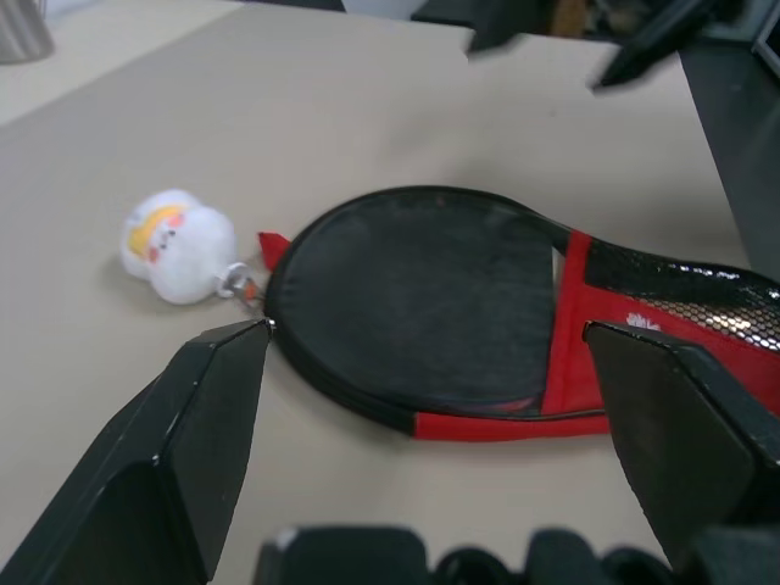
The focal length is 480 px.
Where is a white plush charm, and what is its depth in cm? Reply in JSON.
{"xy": [177, 240], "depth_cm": 25.8}
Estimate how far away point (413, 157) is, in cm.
39.0
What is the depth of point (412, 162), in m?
0.386
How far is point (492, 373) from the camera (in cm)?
23.1
